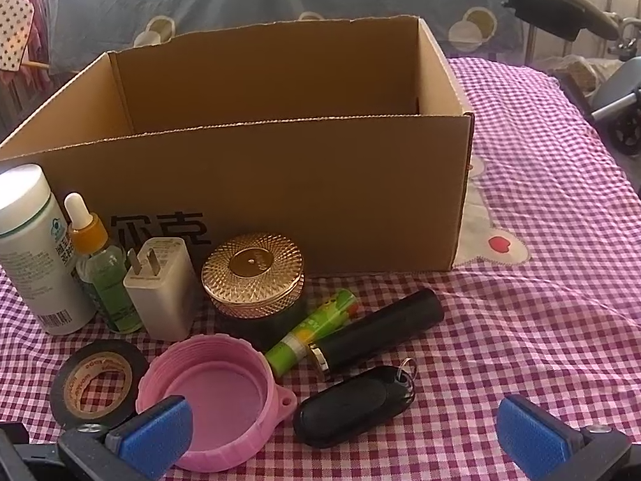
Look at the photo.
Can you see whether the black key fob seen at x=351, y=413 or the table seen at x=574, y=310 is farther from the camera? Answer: The table.
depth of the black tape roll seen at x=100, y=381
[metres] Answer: 0.241 metres.
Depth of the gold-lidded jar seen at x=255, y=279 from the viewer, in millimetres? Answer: 241 millimetres.
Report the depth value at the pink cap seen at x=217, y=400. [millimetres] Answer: 235 millimetres.
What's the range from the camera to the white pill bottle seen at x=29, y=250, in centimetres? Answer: 22.5 centimetres.
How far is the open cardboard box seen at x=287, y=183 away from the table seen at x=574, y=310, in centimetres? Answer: 18.3 centimetres.
